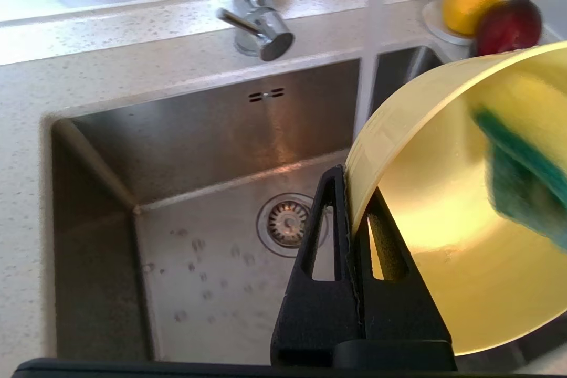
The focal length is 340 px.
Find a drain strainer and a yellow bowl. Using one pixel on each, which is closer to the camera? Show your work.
Drain strainer: at (286, 209), depth ≈ 55.0 cm
Yellow bowl: at (503, 280), depth ≈ 17.3 cm
Compare the depths: 17.3 < 55.0
Closer: yellow bowl
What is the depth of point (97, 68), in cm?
39.8
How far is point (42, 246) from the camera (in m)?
0.288
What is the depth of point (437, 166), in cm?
18.0
